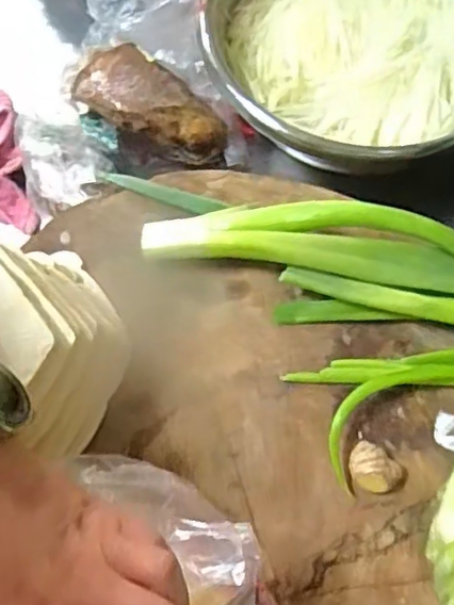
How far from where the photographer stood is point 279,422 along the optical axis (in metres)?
0.380

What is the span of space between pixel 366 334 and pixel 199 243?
0.392 feet

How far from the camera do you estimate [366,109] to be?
492 millimetres

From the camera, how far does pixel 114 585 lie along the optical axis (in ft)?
0.864

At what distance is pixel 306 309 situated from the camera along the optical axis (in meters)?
0.393

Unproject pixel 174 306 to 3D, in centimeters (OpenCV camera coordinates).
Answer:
(-3.3, 0.2, 41.0)

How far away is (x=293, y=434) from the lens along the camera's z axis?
37.7 centimetres

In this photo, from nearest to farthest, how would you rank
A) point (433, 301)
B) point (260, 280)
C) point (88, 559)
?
1. point (88, 559)
2. point (433, 301)
3. point (260, 280)

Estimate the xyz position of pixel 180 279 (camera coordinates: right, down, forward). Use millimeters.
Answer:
(-30, -15, 418)

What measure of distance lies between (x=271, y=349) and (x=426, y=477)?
0.385 ft

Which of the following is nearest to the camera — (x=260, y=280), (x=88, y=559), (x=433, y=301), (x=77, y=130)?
(x=88, y=559)

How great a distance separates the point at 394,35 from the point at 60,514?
440mm

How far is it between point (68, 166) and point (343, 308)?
23.8 cm

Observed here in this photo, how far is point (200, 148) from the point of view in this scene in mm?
502

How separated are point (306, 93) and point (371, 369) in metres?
0.246

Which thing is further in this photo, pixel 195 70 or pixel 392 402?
pixel 195 70

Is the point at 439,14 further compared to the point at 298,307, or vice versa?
the point at 439,14

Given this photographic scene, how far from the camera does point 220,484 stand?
37.9cm

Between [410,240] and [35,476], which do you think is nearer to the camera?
[35,476]

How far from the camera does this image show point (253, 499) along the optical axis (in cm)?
37.0

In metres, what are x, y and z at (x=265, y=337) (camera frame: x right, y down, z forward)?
(0.025, 0.021, 0.396)

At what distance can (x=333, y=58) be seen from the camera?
1.651ft

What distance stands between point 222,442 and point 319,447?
58 mm
